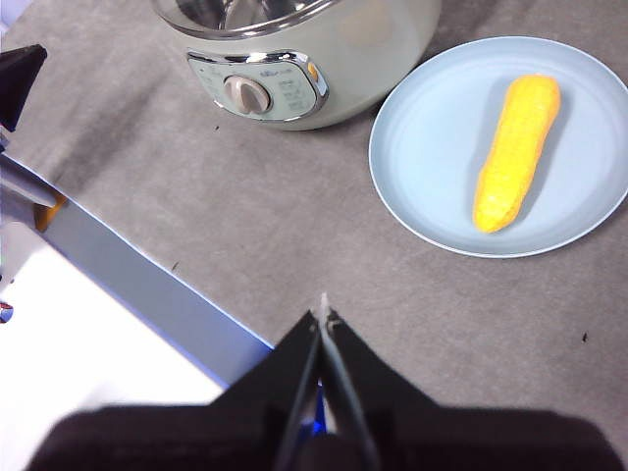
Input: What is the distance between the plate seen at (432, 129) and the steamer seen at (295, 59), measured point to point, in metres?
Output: 0.137
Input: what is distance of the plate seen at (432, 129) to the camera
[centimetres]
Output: 39.3
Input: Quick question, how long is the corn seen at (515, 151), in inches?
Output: 5.0
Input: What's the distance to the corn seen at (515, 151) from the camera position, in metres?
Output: 0.326
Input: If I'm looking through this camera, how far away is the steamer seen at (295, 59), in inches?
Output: 13.0
